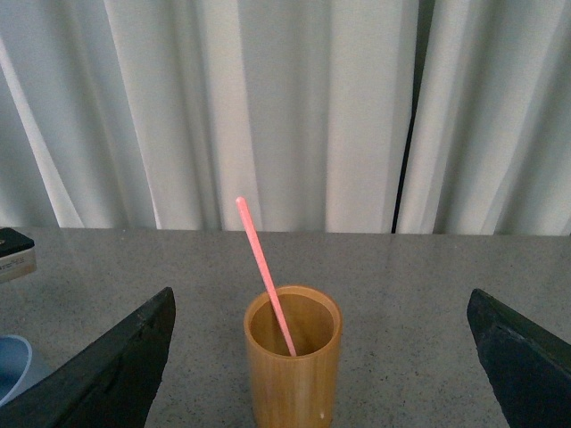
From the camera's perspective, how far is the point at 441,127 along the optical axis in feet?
1.762

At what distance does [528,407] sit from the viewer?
0.078 meters

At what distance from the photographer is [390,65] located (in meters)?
0.492

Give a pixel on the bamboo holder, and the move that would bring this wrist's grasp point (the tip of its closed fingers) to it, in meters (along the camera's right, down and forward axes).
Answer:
(293, 366), offset (-0.002, 0.086, 0.160)

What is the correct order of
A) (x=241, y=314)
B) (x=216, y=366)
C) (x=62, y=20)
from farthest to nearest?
(x=62, y=20), (x=241, y=314), (x=216, y=366)

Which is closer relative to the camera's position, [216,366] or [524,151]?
[216,366]

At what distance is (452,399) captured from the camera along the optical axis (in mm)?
363

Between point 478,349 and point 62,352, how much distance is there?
480mm

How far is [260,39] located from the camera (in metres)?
0.482

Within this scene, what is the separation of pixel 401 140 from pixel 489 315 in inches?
20.20

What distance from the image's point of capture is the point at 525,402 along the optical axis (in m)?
0.079

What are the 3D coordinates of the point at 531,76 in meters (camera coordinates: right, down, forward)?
(0.339, -0.197, 0.486)

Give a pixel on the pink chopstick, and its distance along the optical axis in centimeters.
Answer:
(264,267), 30.8 centimeters

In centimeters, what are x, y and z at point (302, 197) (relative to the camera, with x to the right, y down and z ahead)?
(3.0, -3.9, 64.6)

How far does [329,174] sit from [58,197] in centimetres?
49.2

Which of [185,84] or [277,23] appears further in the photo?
[185,84]

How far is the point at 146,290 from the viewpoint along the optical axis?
52.2 cm

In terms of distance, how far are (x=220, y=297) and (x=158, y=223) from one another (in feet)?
0.803

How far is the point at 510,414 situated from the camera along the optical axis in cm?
8.3
